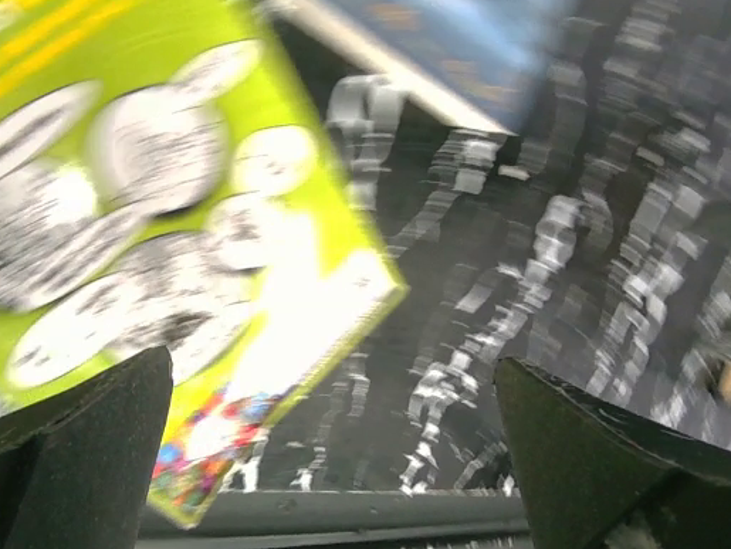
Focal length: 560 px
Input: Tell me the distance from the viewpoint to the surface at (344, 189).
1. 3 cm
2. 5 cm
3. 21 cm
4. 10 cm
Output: 3
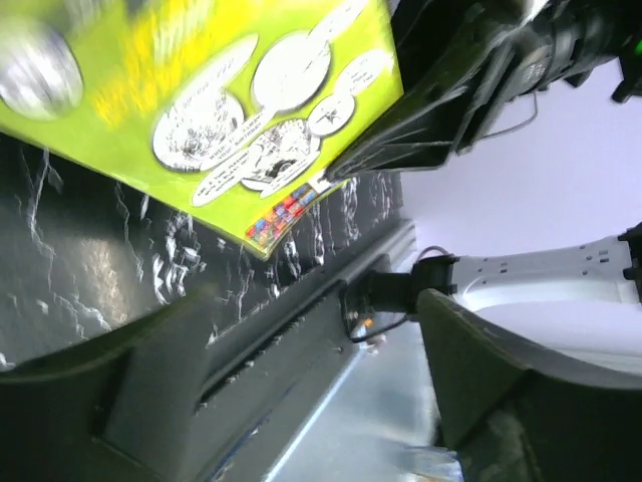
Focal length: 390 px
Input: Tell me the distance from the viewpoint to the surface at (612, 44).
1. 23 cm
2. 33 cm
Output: 1
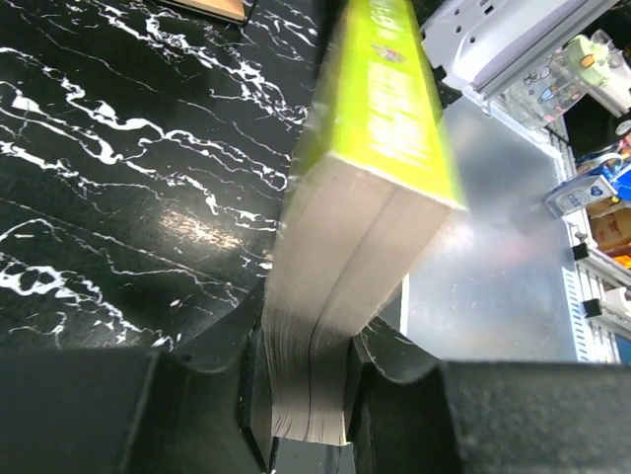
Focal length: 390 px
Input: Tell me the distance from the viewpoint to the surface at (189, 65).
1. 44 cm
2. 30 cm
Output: 1
